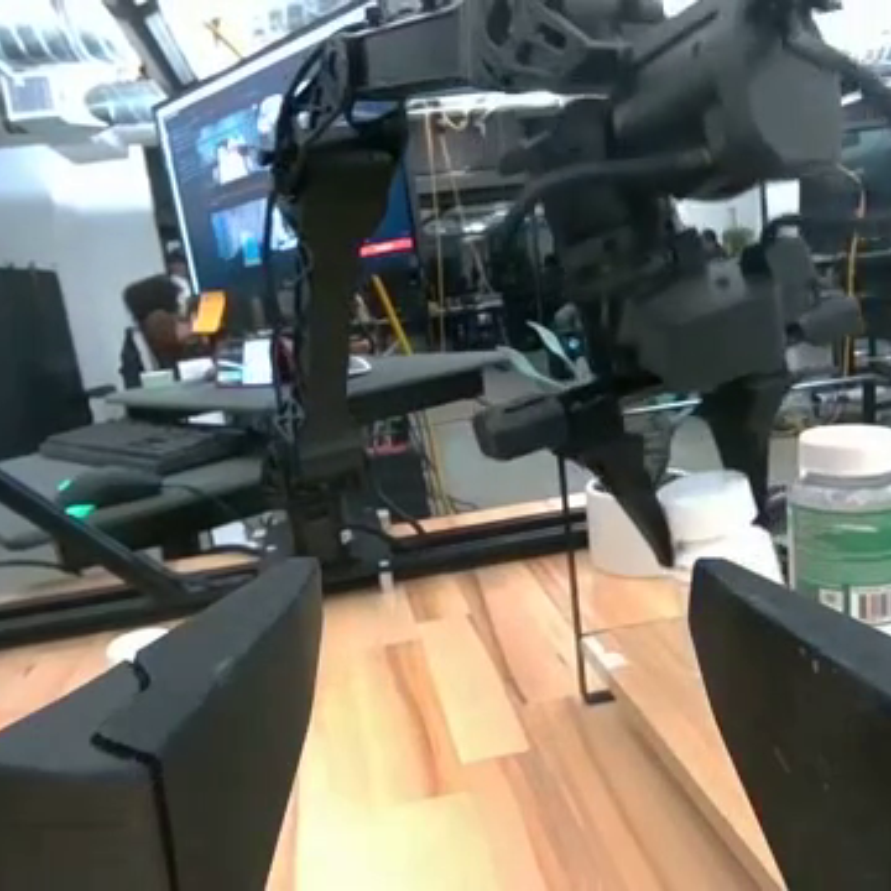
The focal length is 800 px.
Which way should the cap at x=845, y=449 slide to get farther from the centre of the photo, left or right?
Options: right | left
right
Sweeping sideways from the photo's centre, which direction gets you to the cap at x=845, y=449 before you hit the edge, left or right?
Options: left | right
right
